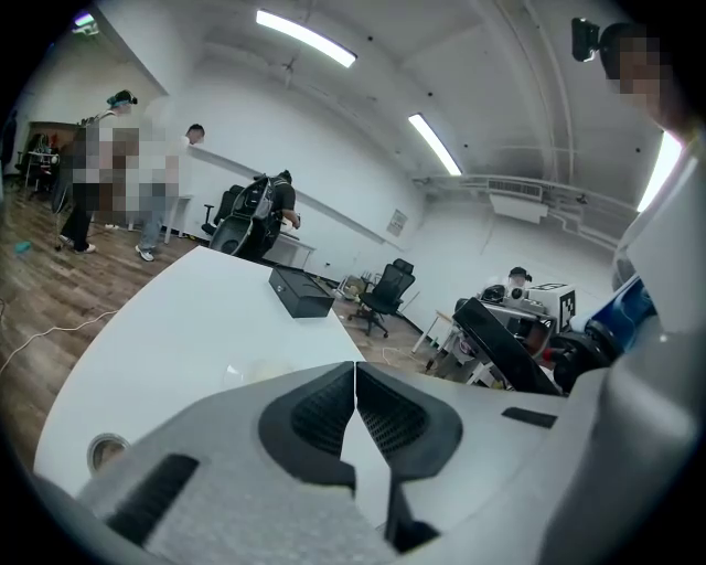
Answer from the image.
The depth of the spot at (316, 232) is three hundred six centimetres.
The depth of the spot at (391, 159) is two hundred ninety-eight centimetres.
The depth of the spot at (439, 333) is two hundred ninety centimetres.
The depth of the spot at (420, 167) is two hundred ninety-four centimetres.
